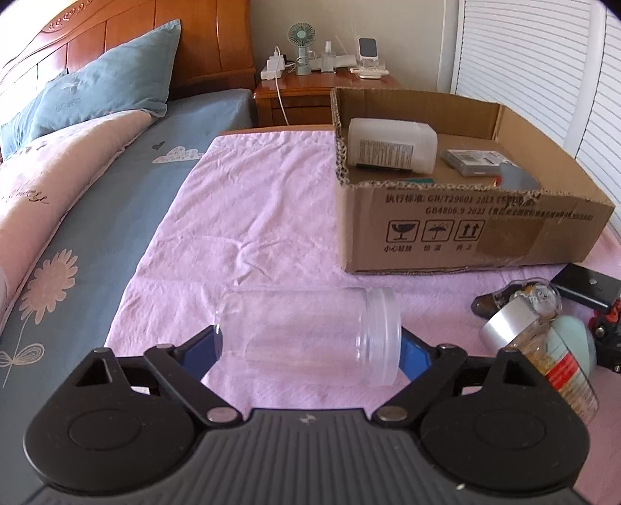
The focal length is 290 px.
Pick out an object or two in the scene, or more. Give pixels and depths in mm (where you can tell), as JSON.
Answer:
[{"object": "pink sheet", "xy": [248, 217], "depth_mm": 254}, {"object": "cardboard box", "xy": [466, 232], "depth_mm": 168}, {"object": "clear jar", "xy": [310, 338]}]

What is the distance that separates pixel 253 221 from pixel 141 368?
18.4 cm

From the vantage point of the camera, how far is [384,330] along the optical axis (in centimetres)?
12.0

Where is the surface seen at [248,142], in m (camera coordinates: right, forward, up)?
(-0.079, 0.362, 0.159)

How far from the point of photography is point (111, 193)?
0.467m

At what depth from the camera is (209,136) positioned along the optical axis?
1.968ft

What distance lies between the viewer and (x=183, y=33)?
0.715m

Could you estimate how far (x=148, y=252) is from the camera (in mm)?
233

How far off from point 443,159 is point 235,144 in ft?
0.866

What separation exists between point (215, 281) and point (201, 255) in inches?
1.31

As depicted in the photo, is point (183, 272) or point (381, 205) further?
point (183, 272)

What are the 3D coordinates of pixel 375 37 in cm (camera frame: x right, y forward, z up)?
(27.4, 88.8, 90.2)

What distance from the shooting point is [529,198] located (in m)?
0.142

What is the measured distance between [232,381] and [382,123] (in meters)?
0.248

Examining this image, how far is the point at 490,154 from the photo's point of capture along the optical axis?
273mm

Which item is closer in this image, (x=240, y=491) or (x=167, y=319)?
(x=240, y=491)

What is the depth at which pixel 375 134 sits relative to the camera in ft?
0.773

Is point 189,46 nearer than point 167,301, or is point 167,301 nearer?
point 167,301
